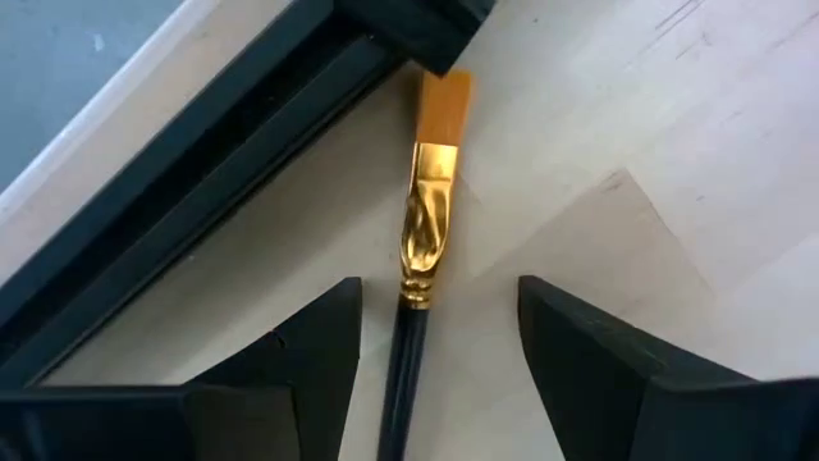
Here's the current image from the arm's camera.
### Suppose each object is pasted where the other one was. Is the brush @ x=429, y=219 now to the right or left of the black frame rail @ x=230, y=153?
left

### Which edge of the image, right or left, is the black frame rail @ x=230, y=153 closer to than the gripper is?
left

